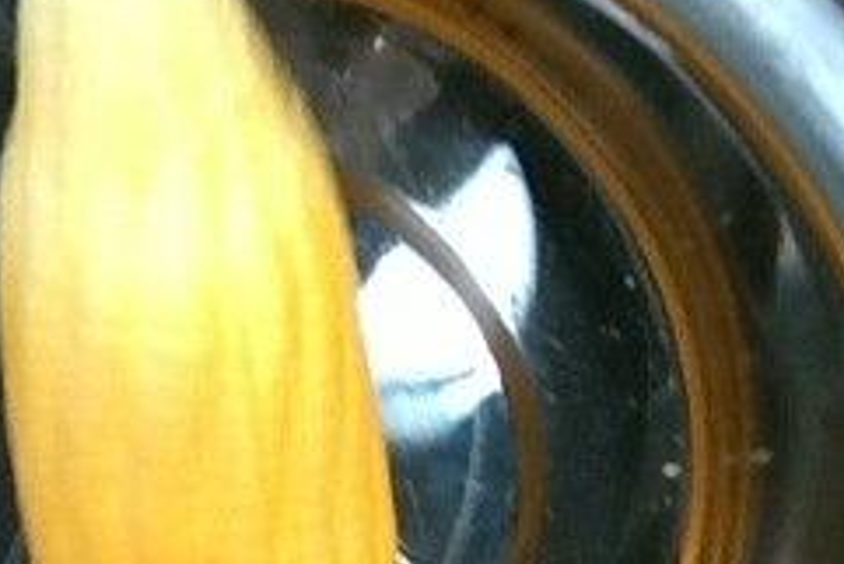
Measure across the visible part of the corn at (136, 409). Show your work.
Real size ≈ 4.6 cm
Edge pixels: (10, 431), (366, 371)
Size in the image = √((366 - 10)² + (431 - 371)²) = 361 px
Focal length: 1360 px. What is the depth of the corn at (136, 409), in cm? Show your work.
Depth = focal length · real size / size in the image = 1360 · 4.6 / 361 = 17.3 cm
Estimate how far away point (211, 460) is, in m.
0.17
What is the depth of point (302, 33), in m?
0.23
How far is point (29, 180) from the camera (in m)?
0.16
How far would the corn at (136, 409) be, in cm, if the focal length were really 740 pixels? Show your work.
Depth = focal length · real size / size in the image = 740 · 4.6 / 361 = 9.4 cm
